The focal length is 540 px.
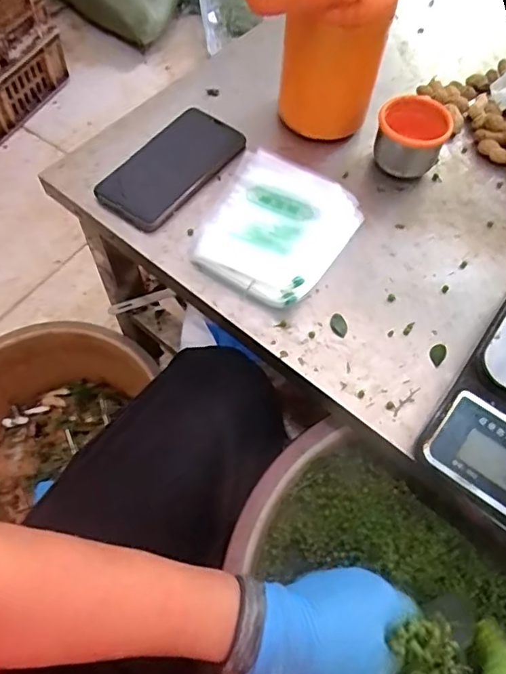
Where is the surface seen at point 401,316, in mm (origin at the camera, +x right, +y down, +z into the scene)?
(131, -18, 478)

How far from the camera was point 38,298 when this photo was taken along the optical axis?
1.04m

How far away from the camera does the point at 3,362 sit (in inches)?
32.48

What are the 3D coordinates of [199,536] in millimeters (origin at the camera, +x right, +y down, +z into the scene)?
(-42, 159, 439)

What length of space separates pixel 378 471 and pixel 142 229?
0.32 metres

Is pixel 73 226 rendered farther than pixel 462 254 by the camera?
Yes

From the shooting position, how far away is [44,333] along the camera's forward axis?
823 millimetres

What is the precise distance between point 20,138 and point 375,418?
1156mm

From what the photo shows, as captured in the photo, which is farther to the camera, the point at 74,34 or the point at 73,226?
the point at 74,34

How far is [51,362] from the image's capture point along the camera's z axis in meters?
0.85

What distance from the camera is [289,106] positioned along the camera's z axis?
0.55 meters

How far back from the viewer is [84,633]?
12.37 inches

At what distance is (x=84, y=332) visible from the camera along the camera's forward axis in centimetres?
81.9

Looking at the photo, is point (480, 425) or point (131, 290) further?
point (131, 290)

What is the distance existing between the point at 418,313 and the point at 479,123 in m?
0.27

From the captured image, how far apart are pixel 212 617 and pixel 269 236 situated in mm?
310

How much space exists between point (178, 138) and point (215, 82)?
112 millimetres

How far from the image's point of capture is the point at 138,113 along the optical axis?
593mm

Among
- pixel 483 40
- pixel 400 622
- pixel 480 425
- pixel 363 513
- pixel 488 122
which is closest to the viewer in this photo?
pixel 400 622

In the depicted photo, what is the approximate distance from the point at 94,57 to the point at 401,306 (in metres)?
1.33

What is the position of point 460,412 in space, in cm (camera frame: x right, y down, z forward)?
(15.3, 5.6, 40.0)

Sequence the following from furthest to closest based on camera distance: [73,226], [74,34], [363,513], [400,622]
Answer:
[74,34] → [73,226] → [363,513] → [400,622]

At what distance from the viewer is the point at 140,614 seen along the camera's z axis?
0.32 m
